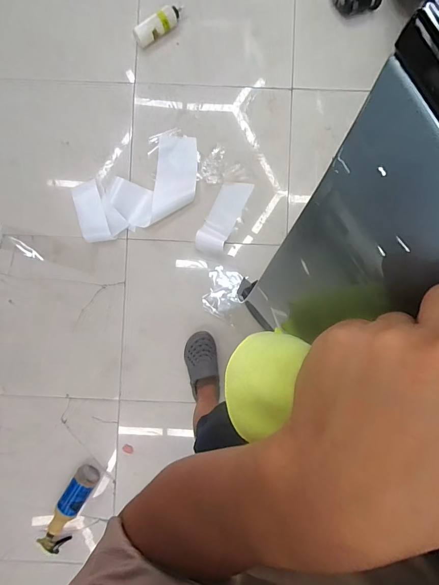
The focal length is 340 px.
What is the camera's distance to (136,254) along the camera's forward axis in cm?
120.1

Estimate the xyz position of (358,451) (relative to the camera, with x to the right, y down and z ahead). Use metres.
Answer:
(0.054, 0.062, 0.134)

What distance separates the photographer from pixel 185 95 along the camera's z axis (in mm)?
1229

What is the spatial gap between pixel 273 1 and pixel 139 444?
1.692 m

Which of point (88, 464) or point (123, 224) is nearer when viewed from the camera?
point (123, 224)

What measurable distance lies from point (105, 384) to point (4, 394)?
0.374 m

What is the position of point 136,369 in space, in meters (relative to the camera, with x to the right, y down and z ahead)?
(-0.311, 0.288, 1.283)

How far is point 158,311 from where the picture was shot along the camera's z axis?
1300 mm

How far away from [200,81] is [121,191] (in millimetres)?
508

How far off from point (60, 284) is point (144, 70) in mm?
781

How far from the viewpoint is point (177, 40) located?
1210 millimetres

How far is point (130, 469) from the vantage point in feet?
4.250

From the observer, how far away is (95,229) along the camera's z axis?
113.6 cm

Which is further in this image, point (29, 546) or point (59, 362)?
point (29, 546)

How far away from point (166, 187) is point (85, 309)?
0.514 m

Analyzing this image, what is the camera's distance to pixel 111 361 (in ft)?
4.057

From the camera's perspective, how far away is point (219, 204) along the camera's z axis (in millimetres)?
1213

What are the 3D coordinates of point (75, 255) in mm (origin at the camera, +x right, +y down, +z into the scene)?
(-501, -128, 1195)

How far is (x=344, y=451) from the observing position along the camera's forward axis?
137 millimetres

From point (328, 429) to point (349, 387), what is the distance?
0.064ft

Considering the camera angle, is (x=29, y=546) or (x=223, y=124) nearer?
(x=223, y=124)
